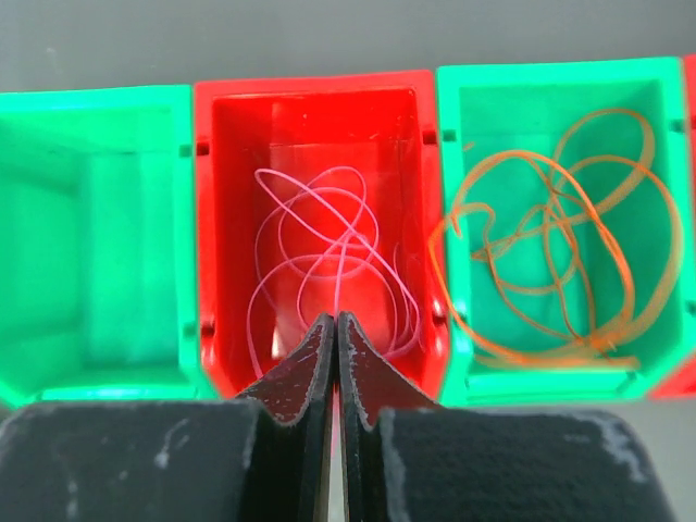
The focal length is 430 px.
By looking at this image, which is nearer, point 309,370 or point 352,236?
point 309,370

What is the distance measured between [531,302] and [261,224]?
18.5 cm

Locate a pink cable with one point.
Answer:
(326, 234)

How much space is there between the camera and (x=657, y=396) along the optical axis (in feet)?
0.80

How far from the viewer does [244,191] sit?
26.0 centimetres

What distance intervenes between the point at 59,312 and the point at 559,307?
1.053 ft

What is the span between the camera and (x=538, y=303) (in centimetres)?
27.9

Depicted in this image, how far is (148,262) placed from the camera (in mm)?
288

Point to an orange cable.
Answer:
(544, 250)

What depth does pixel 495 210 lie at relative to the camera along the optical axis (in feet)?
0.93

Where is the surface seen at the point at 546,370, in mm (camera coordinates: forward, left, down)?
(236, -111, 59)

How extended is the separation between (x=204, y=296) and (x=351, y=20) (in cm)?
21.5

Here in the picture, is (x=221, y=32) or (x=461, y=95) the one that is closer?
(x=461, y=95)

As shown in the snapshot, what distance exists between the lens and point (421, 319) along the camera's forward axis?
0.766 ft

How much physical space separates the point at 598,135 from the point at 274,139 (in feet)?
0.65

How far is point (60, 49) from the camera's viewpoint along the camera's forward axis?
0.29 meters

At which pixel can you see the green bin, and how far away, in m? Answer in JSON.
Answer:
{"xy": [555, 87], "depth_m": 0.212}

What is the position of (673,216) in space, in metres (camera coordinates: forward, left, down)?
(0.204, -0.158, -0.023)

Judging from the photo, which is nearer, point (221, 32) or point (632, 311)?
point (632, 311)

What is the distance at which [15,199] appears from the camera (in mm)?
236
